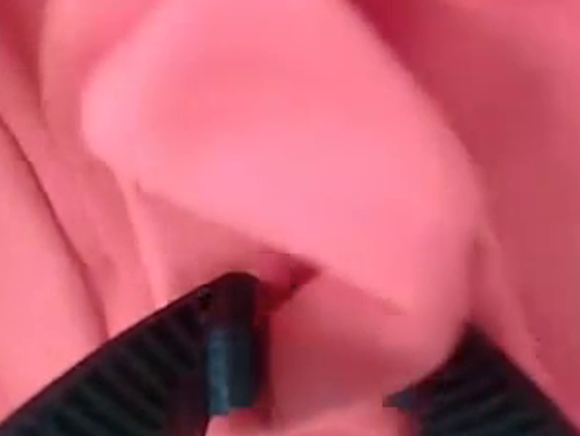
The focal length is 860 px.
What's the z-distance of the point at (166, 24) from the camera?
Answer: 10.0 centimeters
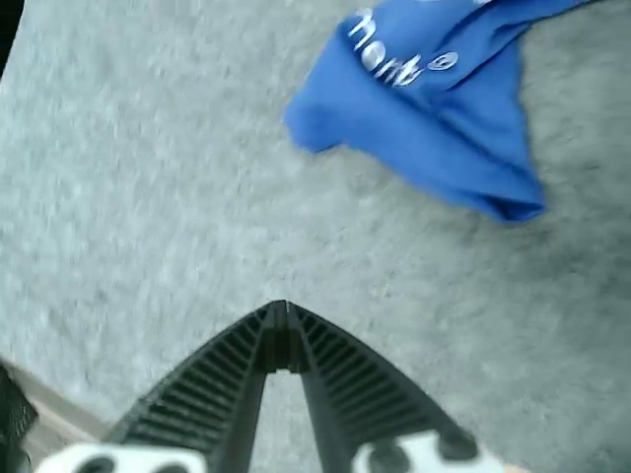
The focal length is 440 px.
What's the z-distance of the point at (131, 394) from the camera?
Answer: 30.1 centimeters
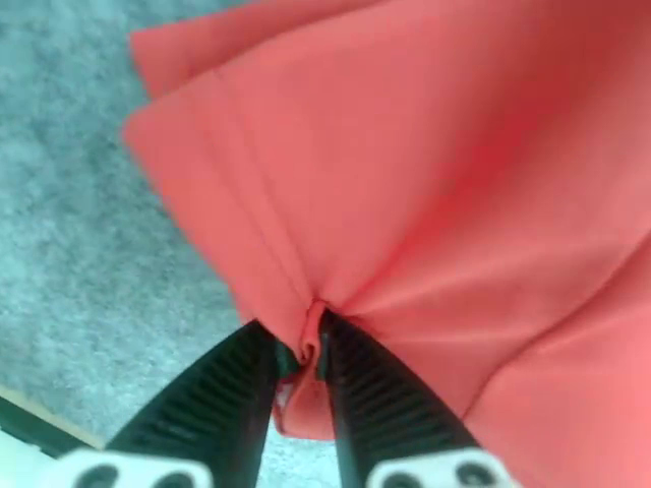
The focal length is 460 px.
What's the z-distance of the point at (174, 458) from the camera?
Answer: 7.8 centimeters
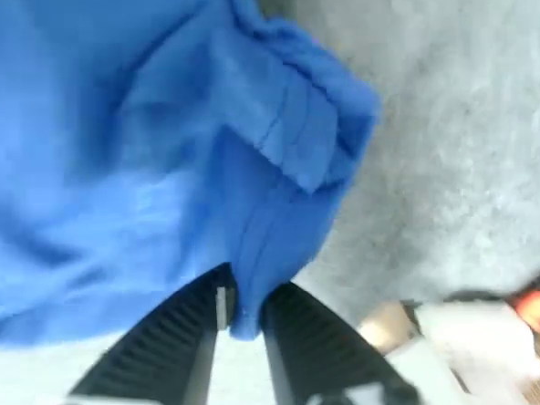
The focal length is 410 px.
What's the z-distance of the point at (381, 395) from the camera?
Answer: 7.5 centimeters
